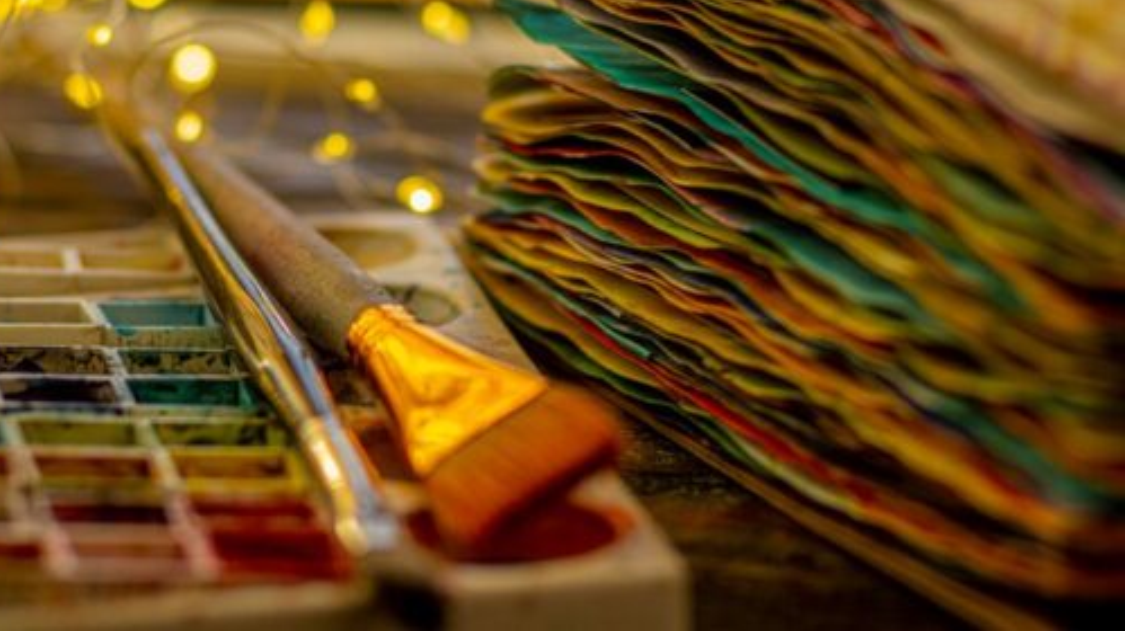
Input: How much jaw opening does the wooden paintbrush handle at (287, 253) require? In millimeters, please.
Output: 11 mm
Input: Work out how far the paintbrush at (420, 375) is from the camera's viewpoint.
A: 295 mm
B: 424 mm
C: 205 mm
Output: B: 424 mm
Input: Can I get the width of the thin brush handle at (271, 350)? In millimeters, please.
Output: 9 mm
Input: Which object lies further away from the lens, the brush bristles or the wooden paintbrush handle at (287, 253)?
A: the brush bristles
B: the wooden paintbrush handle
Output: B: the wooden paintbrush handle
Input: What distance separates the brush bristles at (519, 465) from the paintbrush at (420, 375)?
A: 39 mm
B: 11 mm
C: 74 mm
D: 20 mm
Output: A: 39 mm
